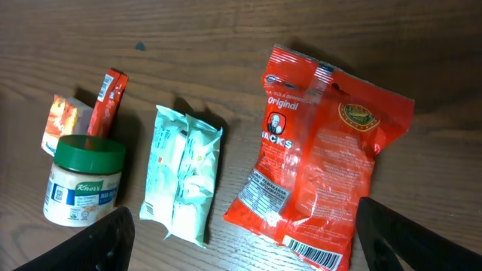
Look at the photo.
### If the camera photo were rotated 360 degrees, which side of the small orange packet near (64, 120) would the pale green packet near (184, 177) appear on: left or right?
right

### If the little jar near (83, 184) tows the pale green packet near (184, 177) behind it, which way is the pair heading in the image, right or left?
left

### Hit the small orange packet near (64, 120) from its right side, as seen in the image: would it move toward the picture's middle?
no

